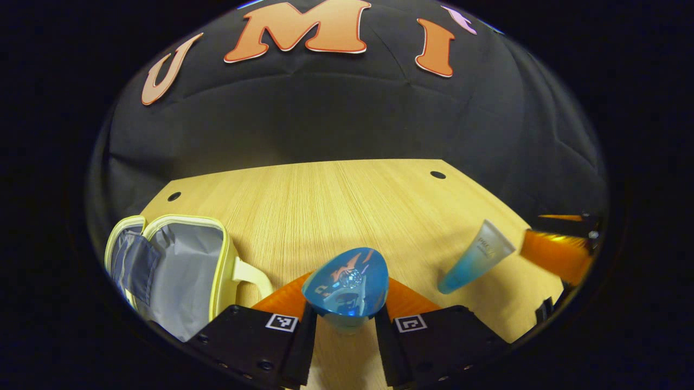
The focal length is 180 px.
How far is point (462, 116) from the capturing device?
46.1 centimetres

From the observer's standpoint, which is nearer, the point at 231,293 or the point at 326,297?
the point at 326,297

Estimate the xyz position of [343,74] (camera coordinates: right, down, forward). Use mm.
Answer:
(-8, -360, 338)

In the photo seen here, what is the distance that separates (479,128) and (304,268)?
783 millimetres

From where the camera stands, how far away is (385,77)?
35.5 centimetres

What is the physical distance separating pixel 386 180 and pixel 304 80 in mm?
372

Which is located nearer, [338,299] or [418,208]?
[338,299]

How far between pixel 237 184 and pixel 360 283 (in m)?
0.455

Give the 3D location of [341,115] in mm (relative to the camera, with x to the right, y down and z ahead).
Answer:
(-14, -259, 429)

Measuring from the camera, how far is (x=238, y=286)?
18.0 centimetres

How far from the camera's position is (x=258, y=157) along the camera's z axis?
47.5cm

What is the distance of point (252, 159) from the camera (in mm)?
474

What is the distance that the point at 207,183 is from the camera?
16.36 inches

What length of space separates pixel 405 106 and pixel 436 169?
0.858ft

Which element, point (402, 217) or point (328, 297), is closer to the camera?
point (328, 297)

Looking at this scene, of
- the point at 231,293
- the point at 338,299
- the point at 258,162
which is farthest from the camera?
the point at 258,162

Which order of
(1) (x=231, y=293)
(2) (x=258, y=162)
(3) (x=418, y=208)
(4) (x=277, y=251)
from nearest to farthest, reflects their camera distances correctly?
1. (1) (x=231, y=293)
2. (4) (x=277, y=251)
3. (3) (x=418, y=208)
4. (2) (x=258, y=162)

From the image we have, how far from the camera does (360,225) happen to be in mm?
304

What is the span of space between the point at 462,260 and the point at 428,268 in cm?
7.0

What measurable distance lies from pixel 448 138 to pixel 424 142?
108 mm

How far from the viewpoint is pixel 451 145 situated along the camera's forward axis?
21.35 inches

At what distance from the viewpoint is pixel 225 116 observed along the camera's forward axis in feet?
1.139

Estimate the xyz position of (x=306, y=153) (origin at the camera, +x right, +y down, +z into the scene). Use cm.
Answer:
(-12.2, -15.6, 50.1)
